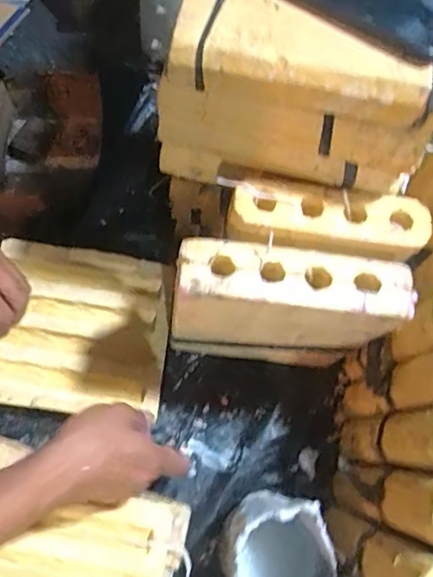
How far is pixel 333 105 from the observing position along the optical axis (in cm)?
37.6

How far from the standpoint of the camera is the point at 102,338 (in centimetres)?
55.9

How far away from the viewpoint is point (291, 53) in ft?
1.160

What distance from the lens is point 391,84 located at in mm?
355

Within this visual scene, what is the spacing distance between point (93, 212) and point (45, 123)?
0.281m

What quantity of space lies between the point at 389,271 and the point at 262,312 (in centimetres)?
10.4

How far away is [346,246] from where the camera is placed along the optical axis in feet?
1.436

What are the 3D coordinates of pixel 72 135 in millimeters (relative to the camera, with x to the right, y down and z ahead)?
(-417, -442, 1399)

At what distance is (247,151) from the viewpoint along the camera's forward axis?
1.437ft

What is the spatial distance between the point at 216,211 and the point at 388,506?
29.9 centimetres

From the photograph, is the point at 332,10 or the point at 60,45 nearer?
the point at 332,10

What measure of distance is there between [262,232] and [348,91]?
0.421 feet

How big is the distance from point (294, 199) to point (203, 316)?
124 millimetres

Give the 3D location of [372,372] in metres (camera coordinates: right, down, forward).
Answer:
(0.132, 0.070, 0.483)

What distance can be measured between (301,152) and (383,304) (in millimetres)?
137

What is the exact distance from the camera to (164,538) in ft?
1.519

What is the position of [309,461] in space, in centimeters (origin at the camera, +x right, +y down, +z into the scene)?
(9.1, 17.8, 57.5)

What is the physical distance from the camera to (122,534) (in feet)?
1.519

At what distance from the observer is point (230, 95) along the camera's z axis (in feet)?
1.249
